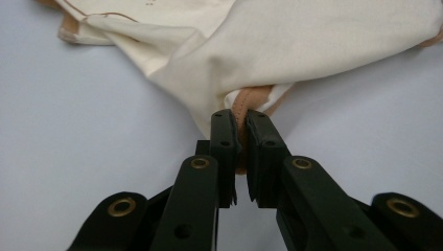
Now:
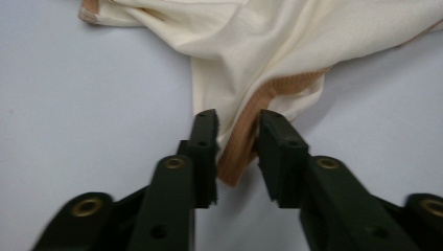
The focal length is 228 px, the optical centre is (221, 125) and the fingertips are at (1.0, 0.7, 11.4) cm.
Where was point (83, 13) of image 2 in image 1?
[62, 33]
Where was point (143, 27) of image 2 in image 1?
[117, 47]
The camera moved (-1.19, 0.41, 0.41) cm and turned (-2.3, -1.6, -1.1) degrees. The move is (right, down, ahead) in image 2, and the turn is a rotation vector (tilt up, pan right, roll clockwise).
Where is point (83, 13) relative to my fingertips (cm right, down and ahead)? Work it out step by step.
Match in image 1: (62, 33)
Lens distortion: small
Without the rotation = (62, 33) rotated by (2.3, 1.6, 1.1) degrees = (71, 21)
Shift in x = 71 - 83 = -12 px
Pixels from centre = 71 - 221 = -150 px
Depth = (focal length * move right - pixels from centre * move ahead) / shift = (228 * (-1.19) - (-150) * 0.41) / (-12) = (-271.32 - (-61.5)) / (-12) = -209.82 / (-12) = 17.5 cm
Right of the camera: about -10.8 cm
Down from the camera: about -8.8 cm
From the fingertips = (right, down, depth) - fingertips = (-10.8, -8.8, 17.5) - (1.0, 0.7, 11.4) = (-11.8, -9.5, 6.1) cm
Between the fingers? no
